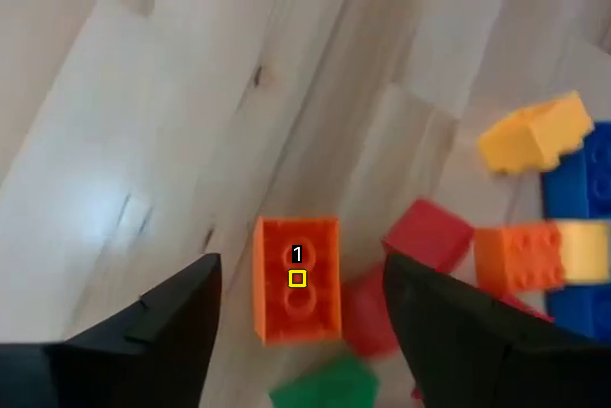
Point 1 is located 3.4 cm from the end effector's fingertips.
